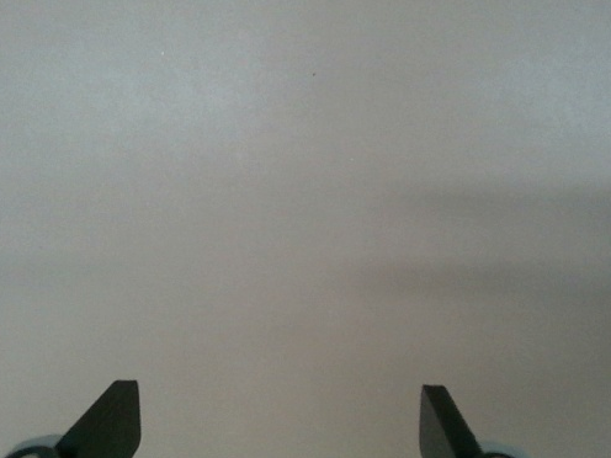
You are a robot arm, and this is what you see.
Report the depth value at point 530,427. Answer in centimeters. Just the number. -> 58.5
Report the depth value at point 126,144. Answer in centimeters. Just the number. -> 54.3
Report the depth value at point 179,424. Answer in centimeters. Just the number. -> 60.5
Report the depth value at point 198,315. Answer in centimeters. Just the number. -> 57.7
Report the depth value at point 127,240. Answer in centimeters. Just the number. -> 56.4
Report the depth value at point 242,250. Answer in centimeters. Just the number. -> 56.0
